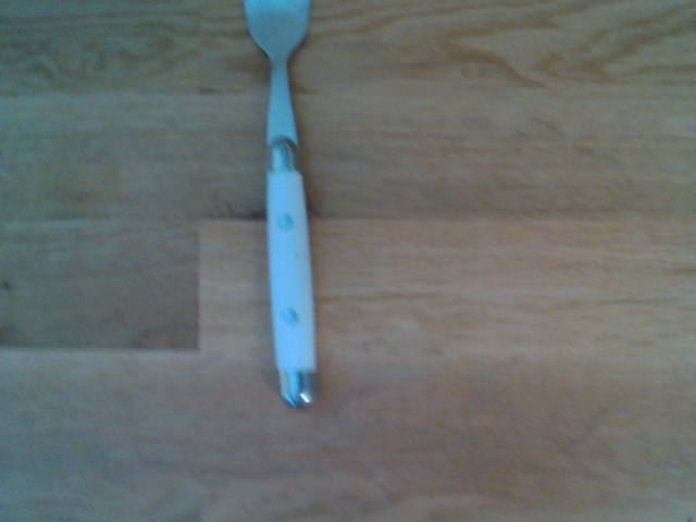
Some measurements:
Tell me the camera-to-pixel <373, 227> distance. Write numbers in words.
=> Two hundred sixty-three millimetres
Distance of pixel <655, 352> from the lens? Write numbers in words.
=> Two hundred forty-nine millimetres
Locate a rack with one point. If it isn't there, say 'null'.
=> null
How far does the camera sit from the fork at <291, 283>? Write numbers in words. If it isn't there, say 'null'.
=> Two hundred forty-seven millimetres
